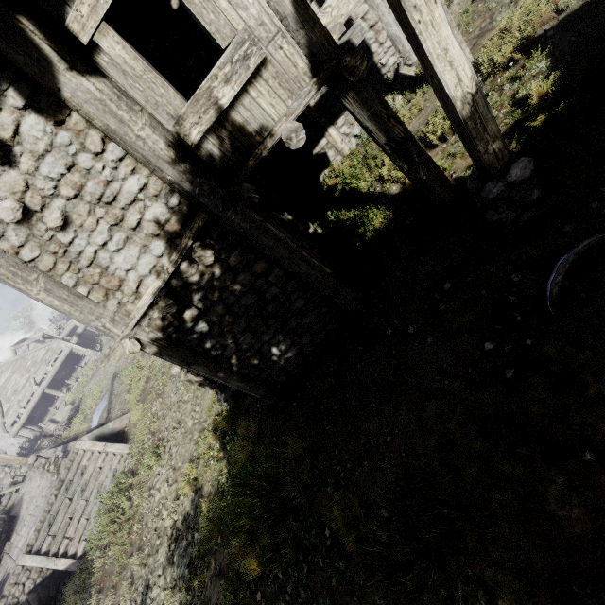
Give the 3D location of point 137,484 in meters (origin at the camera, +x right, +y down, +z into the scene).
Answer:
(-5.69, 6.27, 10.43)

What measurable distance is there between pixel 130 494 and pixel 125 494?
214 mm

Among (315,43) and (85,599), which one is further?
(85,599)

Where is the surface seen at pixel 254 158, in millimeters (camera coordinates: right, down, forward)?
(-630, -1903, 3992)

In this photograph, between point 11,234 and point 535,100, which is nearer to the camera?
point 11,234

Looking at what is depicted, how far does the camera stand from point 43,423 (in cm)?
2975

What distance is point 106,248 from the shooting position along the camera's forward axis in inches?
166

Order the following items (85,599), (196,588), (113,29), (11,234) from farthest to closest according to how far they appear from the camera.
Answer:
(85,599) > (196,588) > (11,234) > (113,29)

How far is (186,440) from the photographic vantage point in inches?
376

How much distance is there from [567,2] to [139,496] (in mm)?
15455

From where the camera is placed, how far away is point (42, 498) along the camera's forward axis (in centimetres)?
1256

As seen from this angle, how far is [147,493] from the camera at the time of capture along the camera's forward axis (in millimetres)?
9461

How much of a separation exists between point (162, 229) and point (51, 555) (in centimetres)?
1345

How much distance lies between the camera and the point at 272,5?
329 centimetres

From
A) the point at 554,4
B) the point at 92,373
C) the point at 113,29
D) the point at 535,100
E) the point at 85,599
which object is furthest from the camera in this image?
the point at 92,373

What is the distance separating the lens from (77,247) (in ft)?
13.6

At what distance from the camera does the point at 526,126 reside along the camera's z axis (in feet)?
14.9

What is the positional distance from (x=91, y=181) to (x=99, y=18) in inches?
65.1

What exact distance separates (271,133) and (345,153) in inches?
220

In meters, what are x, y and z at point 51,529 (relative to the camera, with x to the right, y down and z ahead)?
(-9.11, 8.26, 10.98)

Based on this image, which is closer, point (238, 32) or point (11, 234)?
point (238, 32)

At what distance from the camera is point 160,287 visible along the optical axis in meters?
4.54

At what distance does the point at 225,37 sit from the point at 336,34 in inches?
88.3
